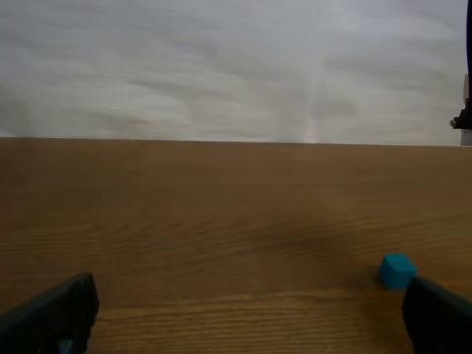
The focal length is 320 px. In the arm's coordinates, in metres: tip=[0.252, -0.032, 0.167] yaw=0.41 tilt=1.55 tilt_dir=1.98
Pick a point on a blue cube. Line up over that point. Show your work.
Blue cube: pixel (398, 269)
Where the gripper would land: below the picture
Offset right in the picture ≈ 0.162 m
Offset up in the picture ≈ 0.189 m
Picture right, in the arm's axes = (cos(yaw), sin(yaw)) = (cos(0.41), sin(0.41)) = (0.917, 0.399)
Picture up, in the arm's axes = (-sin(yaw), cos(yaw)) = (-0.399, 0.917)
Move = offset right · picture right + offset up · picture up = 0.162 · (0.917, 0.399) + 0.189 · (-0.399, 0.917) = (0.073, 0.238) m
New position = tip + move = (0.252, -0.032) + (0.073, 0.238) = (0.325, 0.206) m
Distance to move = √(0.073² + 0.238²) = 0.249 m
Lined up to begin with (within 0.02 m)? 0.249 ≥ 0.02, so no
